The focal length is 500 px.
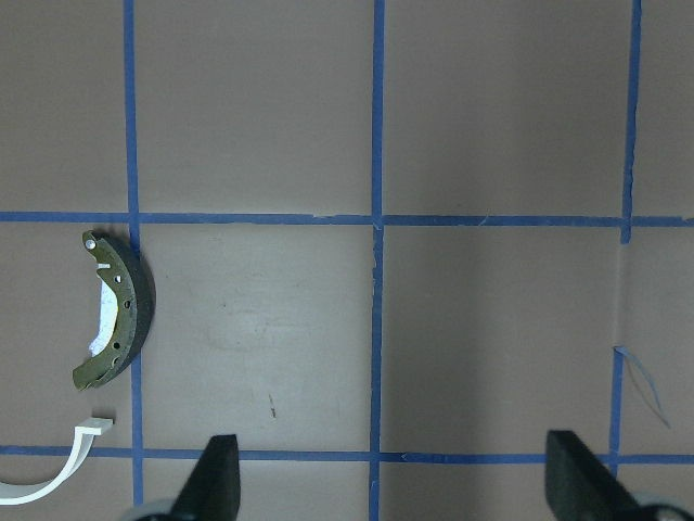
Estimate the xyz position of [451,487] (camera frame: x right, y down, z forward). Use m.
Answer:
(0.103, 0.228, 0.509)

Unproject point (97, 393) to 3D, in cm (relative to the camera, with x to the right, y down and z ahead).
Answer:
(-25.5, 13.2, 50.7)

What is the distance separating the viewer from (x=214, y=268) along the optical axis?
19.56 inches

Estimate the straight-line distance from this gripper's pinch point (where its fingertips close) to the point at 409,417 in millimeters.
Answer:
361

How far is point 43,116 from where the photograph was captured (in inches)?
19.22

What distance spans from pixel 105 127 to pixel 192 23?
13.1 centimetres

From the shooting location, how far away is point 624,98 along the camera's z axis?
48.0 centimetres

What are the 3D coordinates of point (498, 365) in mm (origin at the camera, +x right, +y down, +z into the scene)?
(147, 102, 500)

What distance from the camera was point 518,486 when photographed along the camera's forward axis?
50.8 cm

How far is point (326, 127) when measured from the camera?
19.11 inches

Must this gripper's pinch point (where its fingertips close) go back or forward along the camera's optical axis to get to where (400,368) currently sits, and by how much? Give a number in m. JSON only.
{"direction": "forward", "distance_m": 0.341}

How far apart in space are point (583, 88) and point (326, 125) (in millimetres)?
248

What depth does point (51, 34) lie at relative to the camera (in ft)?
1.581

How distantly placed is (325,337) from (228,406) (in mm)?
121

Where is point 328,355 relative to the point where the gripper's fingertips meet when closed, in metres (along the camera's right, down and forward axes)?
(-0.034, 0.035, 0.341)

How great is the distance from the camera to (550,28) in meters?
0.476

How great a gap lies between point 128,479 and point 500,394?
1.271 ft

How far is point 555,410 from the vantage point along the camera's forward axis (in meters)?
0.502

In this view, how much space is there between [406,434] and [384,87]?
342 millimetres

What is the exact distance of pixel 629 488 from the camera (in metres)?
0.507

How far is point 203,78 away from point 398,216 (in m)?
0.230

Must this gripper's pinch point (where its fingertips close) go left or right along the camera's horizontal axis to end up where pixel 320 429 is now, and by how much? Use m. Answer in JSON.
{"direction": "left", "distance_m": 0.042}
